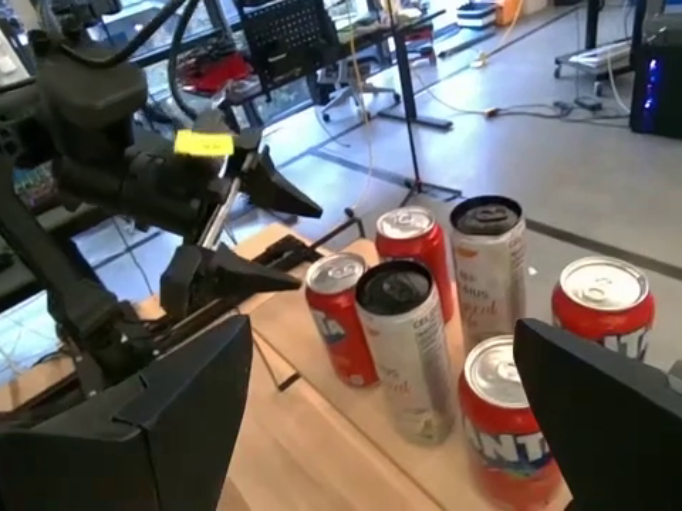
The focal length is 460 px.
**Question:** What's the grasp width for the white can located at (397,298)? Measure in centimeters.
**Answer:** Approximately 5.1 cm.

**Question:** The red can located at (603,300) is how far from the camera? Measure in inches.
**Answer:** Looks like 12.0 in.

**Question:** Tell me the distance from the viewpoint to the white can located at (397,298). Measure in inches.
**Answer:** 12.0 in or so.

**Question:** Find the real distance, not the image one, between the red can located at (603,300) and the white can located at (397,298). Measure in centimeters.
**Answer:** Around 13.7 cm, point to point.

